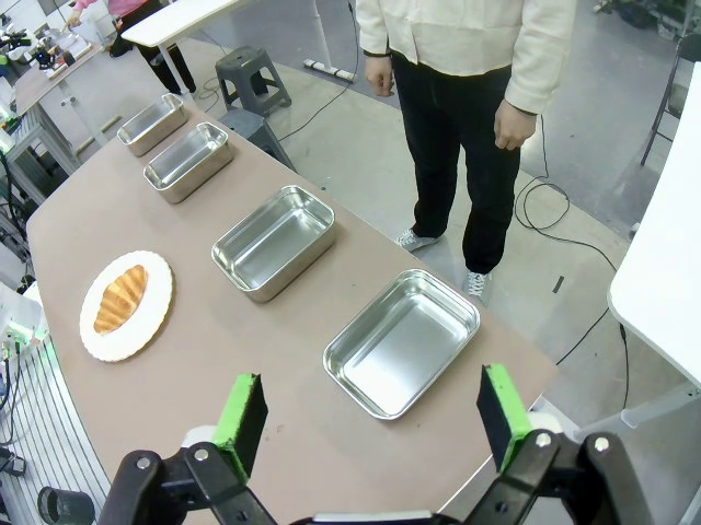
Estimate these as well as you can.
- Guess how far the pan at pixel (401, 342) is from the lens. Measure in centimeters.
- 53.2cm
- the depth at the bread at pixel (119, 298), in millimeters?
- 609mm
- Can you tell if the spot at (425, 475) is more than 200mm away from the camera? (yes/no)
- yes
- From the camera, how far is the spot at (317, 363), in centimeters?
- 53.5cm
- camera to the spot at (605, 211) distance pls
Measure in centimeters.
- 157.9cm
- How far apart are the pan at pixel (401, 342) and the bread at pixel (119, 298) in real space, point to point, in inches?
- 18.9in
